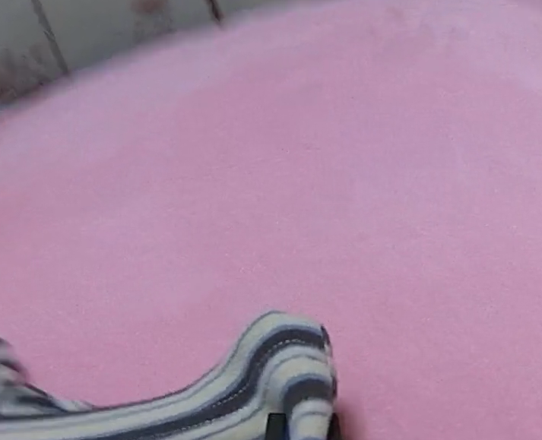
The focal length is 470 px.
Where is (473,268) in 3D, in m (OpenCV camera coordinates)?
(0.099, 0.021, 0.212)

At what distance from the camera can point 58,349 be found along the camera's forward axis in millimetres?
262

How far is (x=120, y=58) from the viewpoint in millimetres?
2026

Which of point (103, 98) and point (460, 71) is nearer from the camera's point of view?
point (460, 71)

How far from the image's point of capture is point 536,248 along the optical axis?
0.209 metres

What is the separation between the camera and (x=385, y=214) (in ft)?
0.887

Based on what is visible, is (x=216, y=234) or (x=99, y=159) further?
(x=99, y=159)

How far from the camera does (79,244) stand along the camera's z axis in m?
0.375

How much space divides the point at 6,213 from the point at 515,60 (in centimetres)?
62.1

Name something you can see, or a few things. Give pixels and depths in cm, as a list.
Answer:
- pink bed (527, 237): 21.8 cm

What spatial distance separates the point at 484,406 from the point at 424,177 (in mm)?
172

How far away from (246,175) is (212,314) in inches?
6.12

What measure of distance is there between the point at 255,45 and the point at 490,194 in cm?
66.4

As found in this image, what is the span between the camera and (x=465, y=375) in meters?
0.166

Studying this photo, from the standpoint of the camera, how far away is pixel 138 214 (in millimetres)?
380

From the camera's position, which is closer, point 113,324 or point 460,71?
point 113,324

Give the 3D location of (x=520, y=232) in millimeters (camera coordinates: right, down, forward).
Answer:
(131, 2, 223)

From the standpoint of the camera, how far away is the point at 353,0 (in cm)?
99.8
